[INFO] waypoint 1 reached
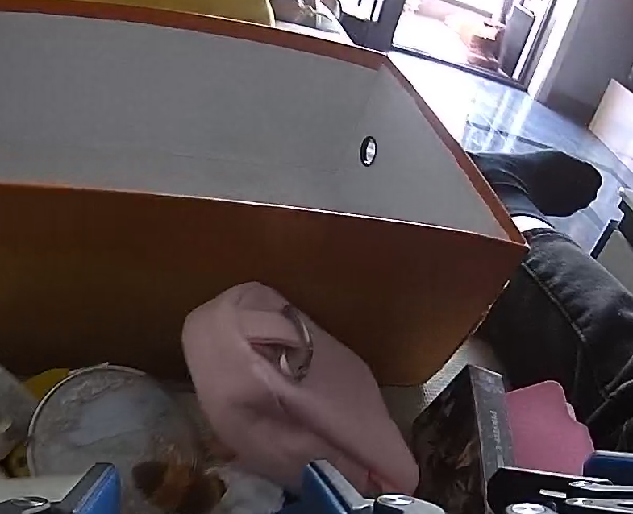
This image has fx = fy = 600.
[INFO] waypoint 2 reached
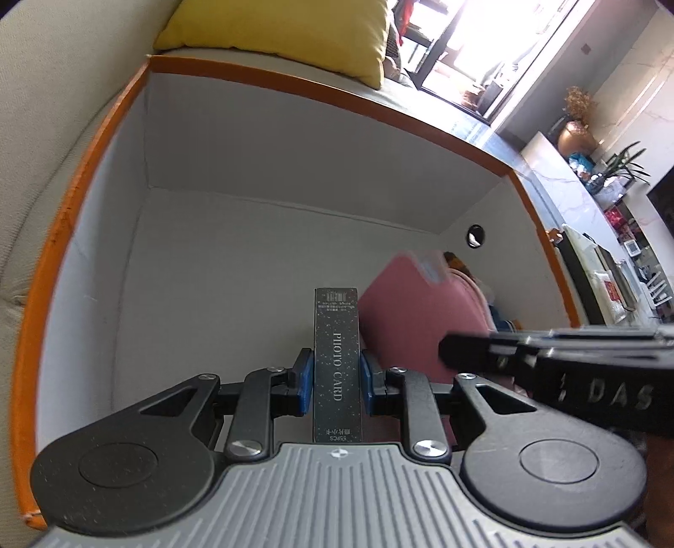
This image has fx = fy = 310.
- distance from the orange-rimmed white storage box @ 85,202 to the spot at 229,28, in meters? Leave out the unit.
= 0.534
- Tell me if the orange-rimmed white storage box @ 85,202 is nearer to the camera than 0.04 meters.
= no
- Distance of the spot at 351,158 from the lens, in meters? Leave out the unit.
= 0.195
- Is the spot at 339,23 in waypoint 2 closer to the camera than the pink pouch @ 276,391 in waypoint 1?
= no
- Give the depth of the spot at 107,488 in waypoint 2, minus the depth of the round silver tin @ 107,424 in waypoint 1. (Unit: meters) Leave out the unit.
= -0.164
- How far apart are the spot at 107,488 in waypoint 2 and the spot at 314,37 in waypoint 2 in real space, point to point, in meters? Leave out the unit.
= 0.646
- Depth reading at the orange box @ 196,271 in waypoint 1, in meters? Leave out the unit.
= 0.234
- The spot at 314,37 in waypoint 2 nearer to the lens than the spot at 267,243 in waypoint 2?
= no
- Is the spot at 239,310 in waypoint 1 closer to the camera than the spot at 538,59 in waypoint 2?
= yes
